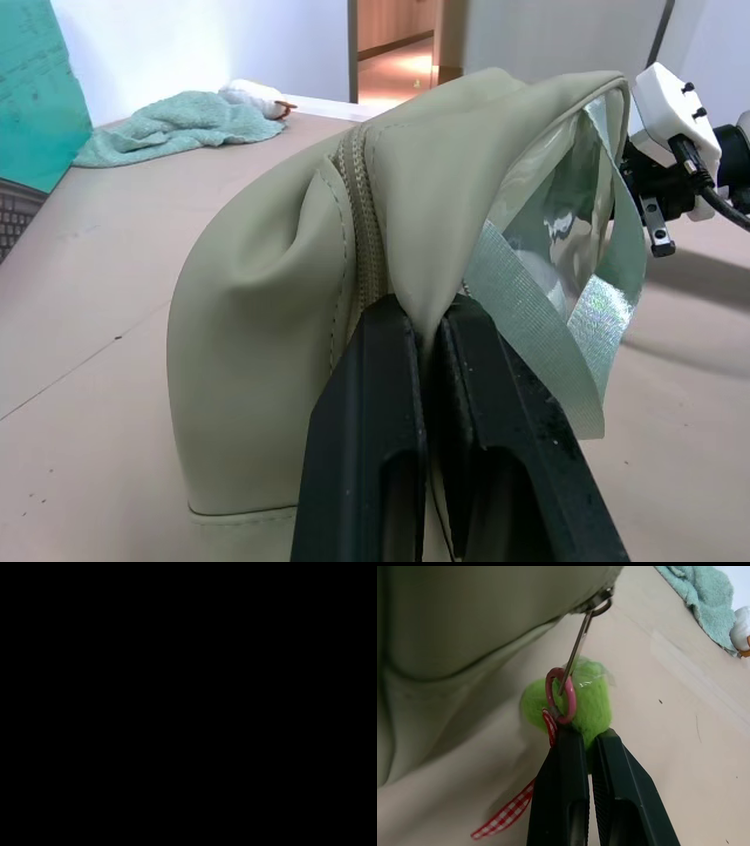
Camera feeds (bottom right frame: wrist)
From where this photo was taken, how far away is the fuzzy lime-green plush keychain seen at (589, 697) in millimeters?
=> Looking through the camera, the fuzzy lime-green plush keychain seen at (589, 697) is about 79 millimeters away.
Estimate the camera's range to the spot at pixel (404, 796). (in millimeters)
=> The camera is separated from the spot at pixel (404, 796) by 83 millimeters.
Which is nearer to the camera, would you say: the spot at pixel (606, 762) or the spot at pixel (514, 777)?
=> Of the spot at pixel (606, 762) and the spot at pixel (514, 777), the one in front from the camera's view is the spot at pixel (606, 762).
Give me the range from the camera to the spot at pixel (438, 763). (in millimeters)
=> The depth of the spot at pixel (438, 763) is 94 millimeters.
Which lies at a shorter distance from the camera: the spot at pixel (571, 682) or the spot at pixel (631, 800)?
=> Of the spot at pixel (571, 682) and the spot at pixel (631, 800), nearest the camera position is the spot at pixel (631, 800).
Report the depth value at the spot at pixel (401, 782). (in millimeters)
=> The spot at pixel (401, 782) is at a depth of 84 millimeters.
